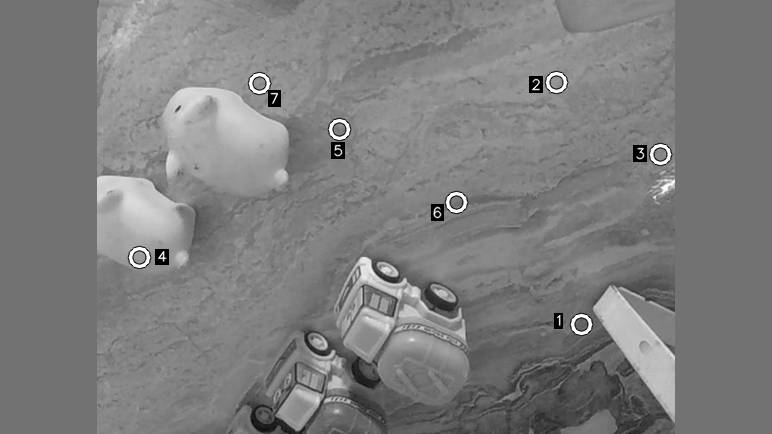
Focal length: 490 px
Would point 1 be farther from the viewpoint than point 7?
Yes

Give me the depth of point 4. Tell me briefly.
In camera coordinates, point 4 has a depth of 170 mm.

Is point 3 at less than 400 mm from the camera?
Yes

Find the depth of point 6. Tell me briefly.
Point 6 lies at roughly 183 mm from the camera.

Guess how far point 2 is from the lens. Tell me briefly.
In camera coordinates, point 2 has a depth of 166 mm.

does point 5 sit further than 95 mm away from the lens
Yes

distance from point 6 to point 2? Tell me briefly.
A string stretched from point 6 to point 2 would measure 53 mm.

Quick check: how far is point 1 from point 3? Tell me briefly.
From point 1 to point 3 it is 69 mm.

